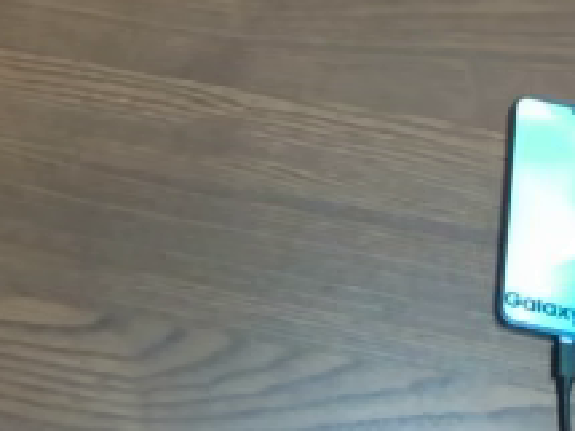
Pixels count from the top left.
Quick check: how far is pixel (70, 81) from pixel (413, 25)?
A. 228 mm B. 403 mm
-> A
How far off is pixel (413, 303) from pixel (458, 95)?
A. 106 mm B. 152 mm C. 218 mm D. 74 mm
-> B
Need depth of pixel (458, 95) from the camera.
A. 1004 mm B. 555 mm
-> B
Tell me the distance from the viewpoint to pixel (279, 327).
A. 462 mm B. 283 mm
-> A
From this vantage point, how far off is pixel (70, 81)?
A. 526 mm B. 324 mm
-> A
